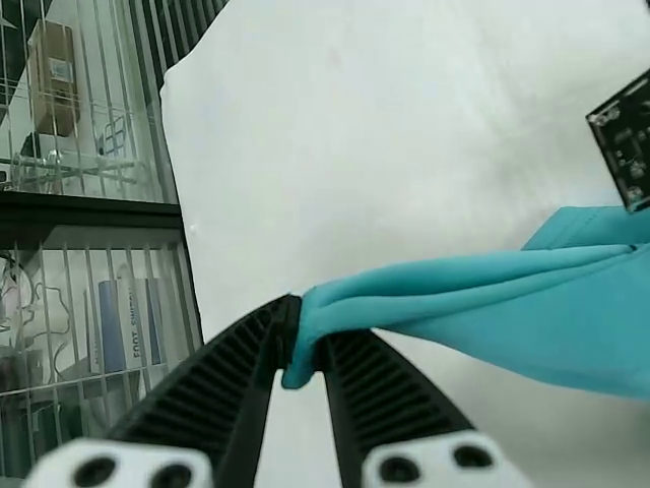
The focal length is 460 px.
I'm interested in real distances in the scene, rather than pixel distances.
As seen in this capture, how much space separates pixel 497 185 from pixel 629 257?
0.14 meters

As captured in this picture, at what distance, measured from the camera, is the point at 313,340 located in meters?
0.12

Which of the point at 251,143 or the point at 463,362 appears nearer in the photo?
the point at 463,362

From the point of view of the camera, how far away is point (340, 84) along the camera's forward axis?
15.87 inches

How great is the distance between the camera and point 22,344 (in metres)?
0.49

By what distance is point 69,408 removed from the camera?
1.660 ft

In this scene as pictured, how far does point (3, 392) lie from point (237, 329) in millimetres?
487

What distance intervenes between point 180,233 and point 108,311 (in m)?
0.13

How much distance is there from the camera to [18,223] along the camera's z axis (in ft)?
1.58

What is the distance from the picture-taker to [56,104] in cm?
73.7

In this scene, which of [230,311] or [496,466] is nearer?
[496,466]

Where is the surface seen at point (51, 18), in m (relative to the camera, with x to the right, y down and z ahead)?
(-0.476, -0.393, 0.797)

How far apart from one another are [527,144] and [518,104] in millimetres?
28

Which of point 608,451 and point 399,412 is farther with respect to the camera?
point 608,451

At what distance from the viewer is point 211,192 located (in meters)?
0.54

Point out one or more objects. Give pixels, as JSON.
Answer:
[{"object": "cloth", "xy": [477, 306]}]

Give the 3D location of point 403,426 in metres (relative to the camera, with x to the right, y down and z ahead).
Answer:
(0.015, 0.034, 0.085)

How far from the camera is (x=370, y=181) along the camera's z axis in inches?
14.90
